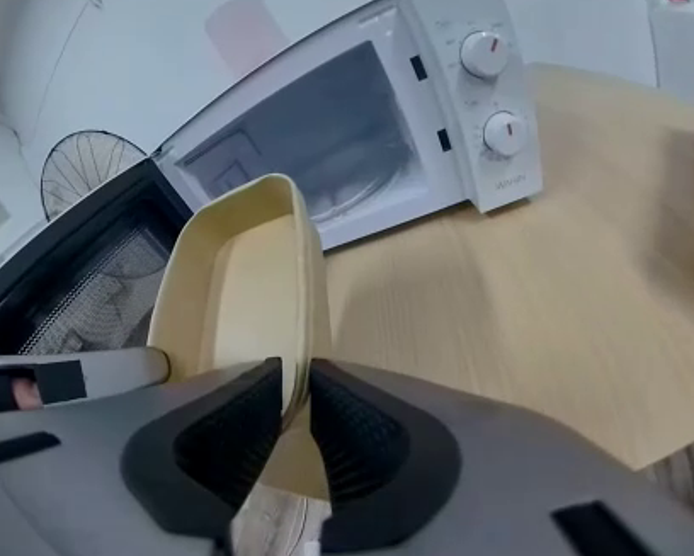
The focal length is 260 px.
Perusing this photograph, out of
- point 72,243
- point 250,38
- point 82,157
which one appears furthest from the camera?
point 82,157

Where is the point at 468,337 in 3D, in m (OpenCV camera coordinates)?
(0.108, 0.054, 0.226)

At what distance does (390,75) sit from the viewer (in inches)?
8.54

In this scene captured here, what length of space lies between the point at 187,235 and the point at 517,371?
0.922ft

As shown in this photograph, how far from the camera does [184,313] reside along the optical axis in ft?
0.541

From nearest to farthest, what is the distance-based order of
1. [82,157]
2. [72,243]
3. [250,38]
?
[72,243]
[250,38]
[82,157]

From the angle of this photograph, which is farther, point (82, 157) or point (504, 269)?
point (82, 157)

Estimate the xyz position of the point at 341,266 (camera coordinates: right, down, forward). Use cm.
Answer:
(-0.8, -1.6, 36.3)

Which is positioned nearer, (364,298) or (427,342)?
(427,342)

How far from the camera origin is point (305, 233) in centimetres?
14.2

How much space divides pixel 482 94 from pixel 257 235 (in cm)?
24.4

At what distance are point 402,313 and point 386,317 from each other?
0.65 inches

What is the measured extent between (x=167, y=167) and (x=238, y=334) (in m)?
0.265

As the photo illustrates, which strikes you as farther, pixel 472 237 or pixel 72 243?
pixel 472 237

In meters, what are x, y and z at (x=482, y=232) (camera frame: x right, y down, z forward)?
(0.161, -0.050, 0.294)

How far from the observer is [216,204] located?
0.178m

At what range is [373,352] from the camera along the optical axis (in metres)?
0.258

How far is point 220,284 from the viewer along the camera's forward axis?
0.187 m

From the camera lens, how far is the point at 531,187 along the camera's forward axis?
0.869 feet

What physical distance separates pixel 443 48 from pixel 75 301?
0.429 meters

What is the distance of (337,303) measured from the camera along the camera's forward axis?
12.66 inches

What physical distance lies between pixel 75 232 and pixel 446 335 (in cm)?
37.2

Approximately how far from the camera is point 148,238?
0.256 meters
